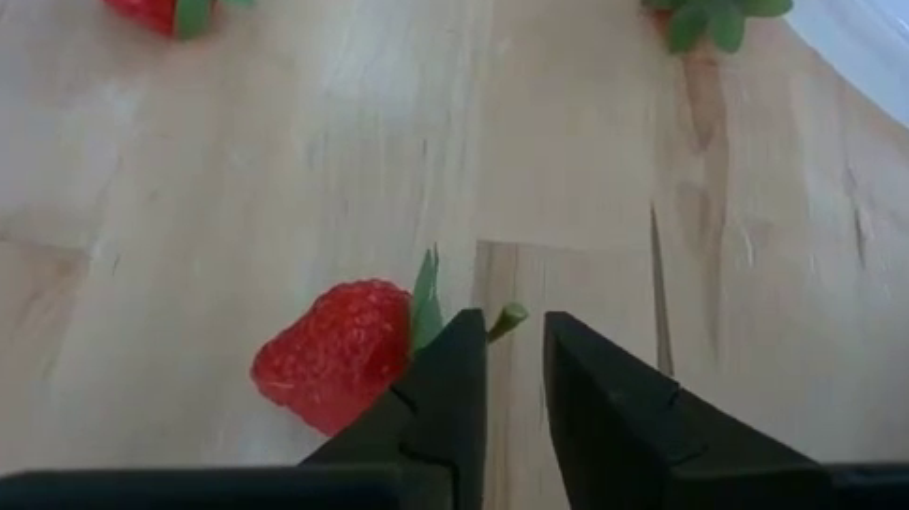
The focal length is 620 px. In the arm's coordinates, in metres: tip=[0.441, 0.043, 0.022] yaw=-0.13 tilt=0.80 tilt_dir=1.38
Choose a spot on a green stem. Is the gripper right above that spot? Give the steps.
Green stem: at (508, 319)
Spot straight below the gripper: (513, 371)
Error right in the image ≈ -0.001 m
Error up in the image ≈ 0.011 m
Image right, in the arm's axes = (cos(yaw), sin(yaw)) = (cos(-0.13), sin(-0.13)) = (0.992, -0.130)
Image up, in the arm's axes = (-sin(yaw), cos(yaw)) = (0.130, 0.992)
Move = error right × image right + error up × image up = -0.001 × (0.992, -0.130) + 0.011 × (0.130, 0.992) = (0.000, 0.011) m
New position = tip + move = (0.441, 0.043) + (0.000, 0.011) = (0.441, 0.054) m
Length of the move = √(0.000² + 0.011²) = 0.011 m
Lined up (within 0.02 m)? 0.011 < 0.02, so yes
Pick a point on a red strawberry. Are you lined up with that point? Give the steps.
Red strawberry: at (325, 357)
Spot straight below the gripper: (513, 371)
Error right in the image ≈ -0.038 m
Error up in the image ≈ -0.002 m
Image right, in the arm's axes = (cos(yaw), sin(yaw)) = (cos(-0.13), sin(-0.13)) = (0.992, -0.130)
Image up, in the arm's axes = (-sin(yaw), cos(yaw)) = (0.130, 0.992)
Move = error right × image right + error up × image up = -0.038 × (0.992, -0.130) + (-0.002) × (0.130, 0.992) = (-0.038, 0.003) m
New position = tip + move = (0.441, 0.043) + (-0.038, 0.003) = (0.403, 0.046) m
Length of the move = √((-0.038)² + 0.003²) = 0.038 m
Lined up (within 0.02 m)? 0.038 ≥ 0.02, so no
